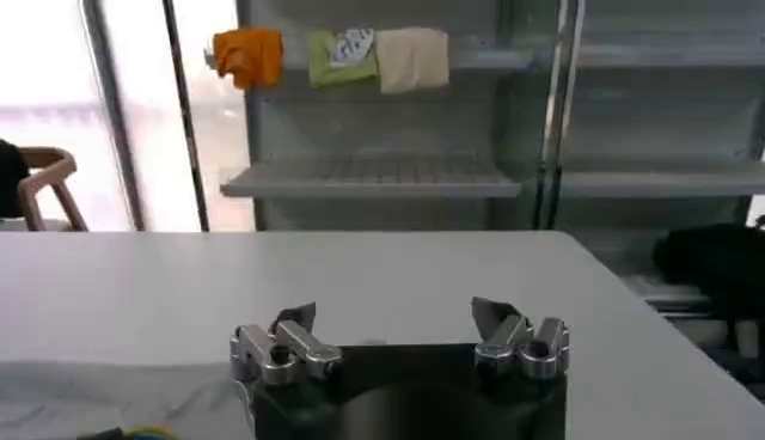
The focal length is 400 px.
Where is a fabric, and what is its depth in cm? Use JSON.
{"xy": [412, 48], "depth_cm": 106.1}
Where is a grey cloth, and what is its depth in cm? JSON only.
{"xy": [65, 401], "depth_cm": 31.6}
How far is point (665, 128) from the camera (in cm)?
148.0
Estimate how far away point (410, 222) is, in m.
1.592
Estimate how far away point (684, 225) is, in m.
1.564
